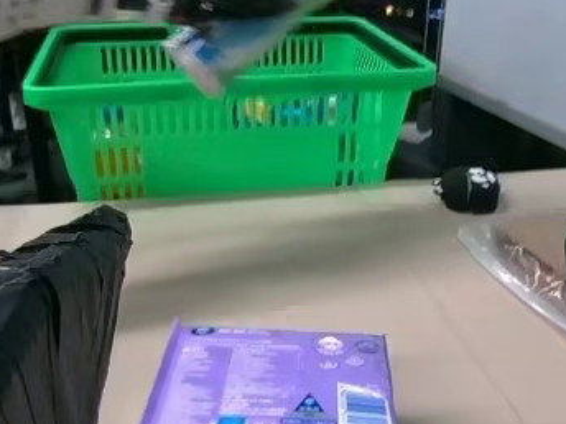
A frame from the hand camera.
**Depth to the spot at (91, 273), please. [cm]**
Approximately 8.6 cm

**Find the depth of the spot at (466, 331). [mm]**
Approximately 448 mm

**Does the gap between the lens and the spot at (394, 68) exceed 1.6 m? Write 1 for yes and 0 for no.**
0

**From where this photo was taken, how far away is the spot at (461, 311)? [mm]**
Approximately 469 mm

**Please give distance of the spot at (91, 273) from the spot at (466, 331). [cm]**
Approximately 40.0 cm

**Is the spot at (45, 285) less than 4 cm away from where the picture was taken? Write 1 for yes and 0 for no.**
0

